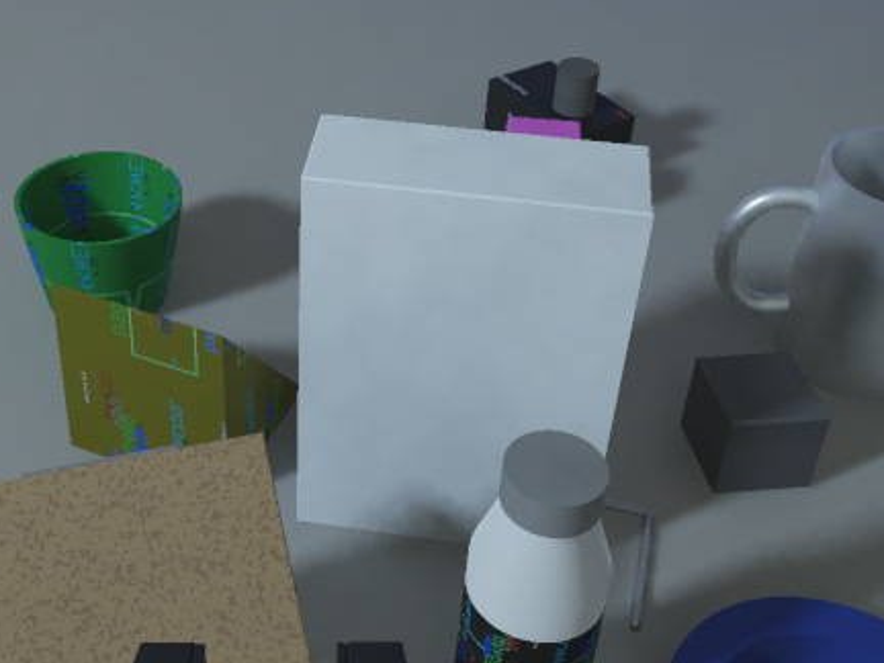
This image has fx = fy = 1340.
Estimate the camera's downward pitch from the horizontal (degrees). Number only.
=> 40
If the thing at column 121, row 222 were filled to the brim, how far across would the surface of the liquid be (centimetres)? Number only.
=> 7.1
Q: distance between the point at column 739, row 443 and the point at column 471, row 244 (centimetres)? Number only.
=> 16.6
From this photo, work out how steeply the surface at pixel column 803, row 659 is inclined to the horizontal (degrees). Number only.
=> 90
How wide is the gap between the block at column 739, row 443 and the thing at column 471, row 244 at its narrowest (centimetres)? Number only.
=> 5.0
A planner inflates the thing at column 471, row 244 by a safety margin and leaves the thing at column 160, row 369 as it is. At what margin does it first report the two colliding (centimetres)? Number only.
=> 1.9
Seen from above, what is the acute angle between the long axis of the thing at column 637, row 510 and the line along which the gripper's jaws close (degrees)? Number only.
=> 74
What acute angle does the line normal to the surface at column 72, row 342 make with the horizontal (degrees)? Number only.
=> 0
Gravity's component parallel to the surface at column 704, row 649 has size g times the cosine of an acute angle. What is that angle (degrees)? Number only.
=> 90
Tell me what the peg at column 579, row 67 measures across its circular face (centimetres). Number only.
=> 2.2
